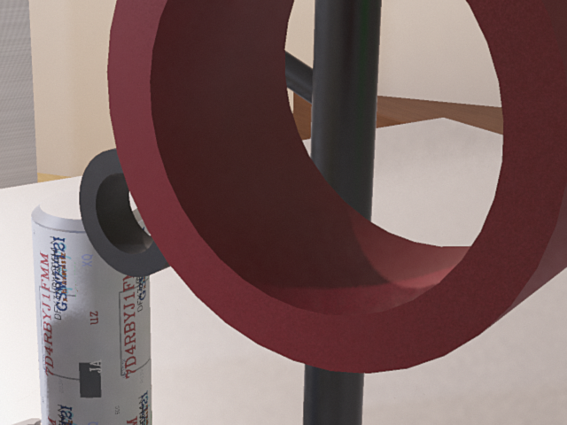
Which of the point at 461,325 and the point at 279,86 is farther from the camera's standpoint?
the point at 279,86

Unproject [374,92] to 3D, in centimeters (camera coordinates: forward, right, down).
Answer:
(36.2, 2.9, -3.8)

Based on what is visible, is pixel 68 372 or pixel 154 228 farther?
pixel 68 372

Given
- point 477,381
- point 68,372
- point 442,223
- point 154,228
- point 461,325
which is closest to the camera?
point 461,325

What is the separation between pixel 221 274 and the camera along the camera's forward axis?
0.231 m

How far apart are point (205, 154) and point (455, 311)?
0.226 feet

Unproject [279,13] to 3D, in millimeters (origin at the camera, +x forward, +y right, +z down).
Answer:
(260, -1, -45)

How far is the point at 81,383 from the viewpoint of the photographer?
1.719ft

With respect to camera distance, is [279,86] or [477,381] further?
[477,381]

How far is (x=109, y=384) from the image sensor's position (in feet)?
1.727

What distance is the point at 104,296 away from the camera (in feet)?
1.681

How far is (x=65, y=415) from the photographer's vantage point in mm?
532

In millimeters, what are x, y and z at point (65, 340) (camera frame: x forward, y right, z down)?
(519, -99, 58)

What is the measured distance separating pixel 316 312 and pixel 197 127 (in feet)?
0.164

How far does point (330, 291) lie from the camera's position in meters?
0.230

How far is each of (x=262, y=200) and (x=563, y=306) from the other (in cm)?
55.6

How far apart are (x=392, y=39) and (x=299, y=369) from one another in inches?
99.52

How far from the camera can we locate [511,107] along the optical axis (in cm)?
18.7

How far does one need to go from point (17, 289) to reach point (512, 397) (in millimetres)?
340

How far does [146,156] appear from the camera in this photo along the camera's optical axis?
235mm

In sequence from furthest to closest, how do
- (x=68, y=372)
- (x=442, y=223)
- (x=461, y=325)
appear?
(x=442, y=223) > (x=68, y=372) > (x=461, y=325)

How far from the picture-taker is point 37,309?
0.528 metres

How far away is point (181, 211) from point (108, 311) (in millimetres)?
291
